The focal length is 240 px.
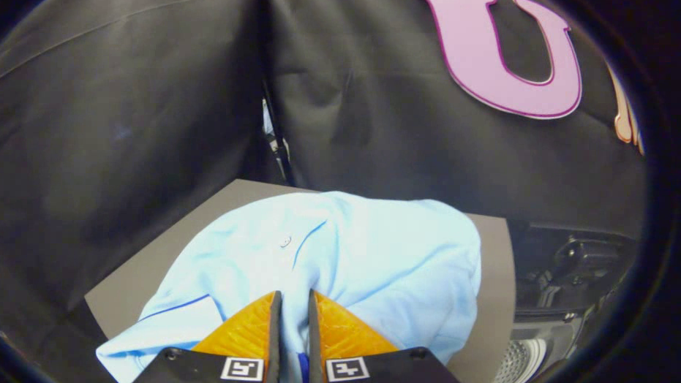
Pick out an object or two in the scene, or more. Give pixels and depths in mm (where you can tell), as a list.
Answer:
- washing machine (567, 271)
- light blue shirt (340, 249)
- grey table (135, 278): 177 mm

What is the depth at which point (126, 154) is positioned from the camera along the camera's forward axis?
0.18 meters

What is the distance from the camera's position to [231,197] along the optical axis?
0.30 m

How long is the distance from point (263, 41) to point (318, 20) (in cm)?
10.5

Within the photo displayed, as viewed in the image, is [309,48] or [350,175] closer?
[309,48]

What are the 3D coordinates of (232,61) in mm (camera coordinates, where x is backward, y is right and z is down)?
(-269, -144, -218)

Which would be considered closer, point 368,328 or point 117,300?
point 368,328

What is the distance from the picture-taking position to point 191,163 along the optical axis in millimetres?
266

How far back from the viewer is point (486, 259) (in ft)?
0.56

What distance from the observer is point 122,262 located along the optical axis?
194 millimetres

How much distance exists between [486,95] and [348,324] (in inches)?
16.10

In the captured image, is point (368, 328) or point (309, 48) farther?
point (309, 48)

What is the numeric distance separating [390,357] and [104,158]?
0.997 ft

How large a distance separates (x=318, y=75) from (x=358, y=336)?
0.43 m

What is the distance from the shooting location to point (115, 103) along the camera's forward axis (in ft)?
0.50

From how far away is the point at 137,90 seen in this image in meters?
0.17

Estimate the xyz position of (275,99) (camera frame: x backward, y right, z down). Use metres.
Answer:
(-0.408, -0.115, -0.199)

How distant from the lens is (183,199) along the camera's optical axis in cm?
26.6
